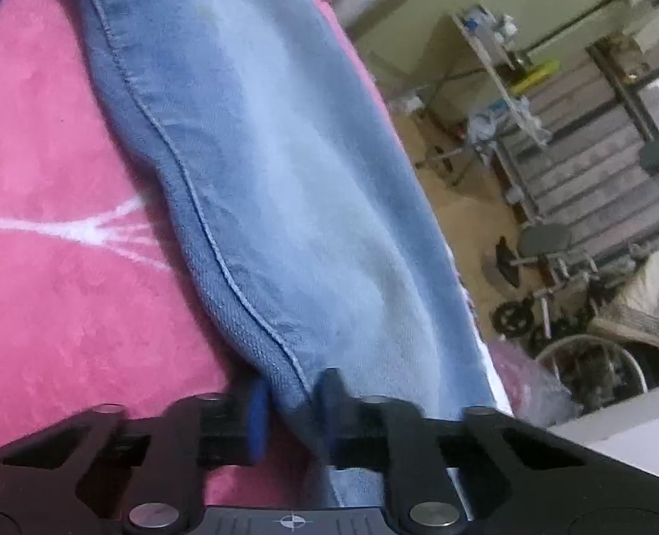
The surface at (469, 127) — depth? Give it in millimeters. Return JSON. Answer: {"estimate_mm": 2345}
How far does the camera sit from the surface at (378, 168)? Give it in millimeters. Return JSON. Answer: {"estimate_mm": 250}
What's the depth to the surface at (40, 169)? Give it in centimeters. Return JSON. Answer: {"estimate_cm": 11.7}
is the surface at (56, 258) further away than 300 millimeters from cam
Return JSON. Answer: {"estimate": false}
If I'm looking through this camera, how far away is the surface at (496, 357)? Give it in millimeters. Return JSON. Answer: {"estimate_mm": 1315}
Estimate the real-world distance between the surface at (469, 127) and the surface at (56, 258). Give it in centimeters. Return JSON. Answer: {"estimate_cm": 248.3}
